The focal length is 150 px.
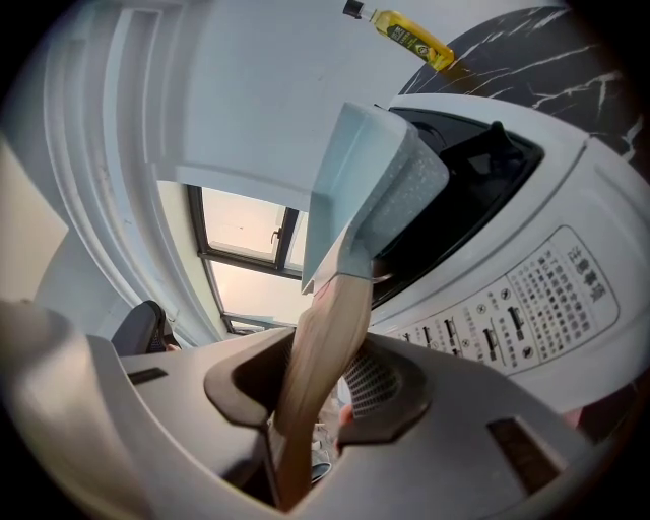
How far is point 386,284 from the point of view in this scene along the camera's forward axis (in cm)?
13.2

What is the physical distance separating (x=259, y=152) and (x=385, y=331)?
0.890 metres

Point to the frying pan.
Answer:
(371, 193)

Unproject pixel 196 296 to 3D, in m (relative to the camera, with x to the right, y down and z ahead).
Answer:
(-1.580, 0.500, 1.563)

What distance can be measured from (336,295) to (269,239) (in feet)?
4.887

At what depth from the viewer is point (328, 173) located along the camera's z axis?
0.647ft

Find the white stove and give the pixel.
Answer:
(527, 296)

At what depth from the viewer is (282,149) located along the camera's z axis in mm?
664

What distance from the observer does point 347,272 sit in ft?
0.238

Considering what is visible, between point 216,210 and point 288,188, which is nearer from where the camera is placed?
point 288,188

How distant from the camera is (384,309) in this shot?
12.5 centimetres

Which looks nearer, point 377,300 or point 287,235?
point 377,300

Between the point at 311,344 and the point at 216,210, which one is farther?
the point at 216,210

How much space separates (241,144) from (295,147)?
11.08 inches

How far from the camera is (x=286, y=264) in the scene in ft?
5.564

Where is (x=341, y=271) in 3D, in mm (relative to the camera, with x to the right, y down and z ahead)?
(9, 7, 72)

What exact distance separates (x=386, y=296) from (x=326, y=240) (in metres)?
0.092

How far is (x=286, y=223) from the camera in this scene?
129.4 cm

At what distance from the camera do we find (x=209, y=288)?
1.908 meters
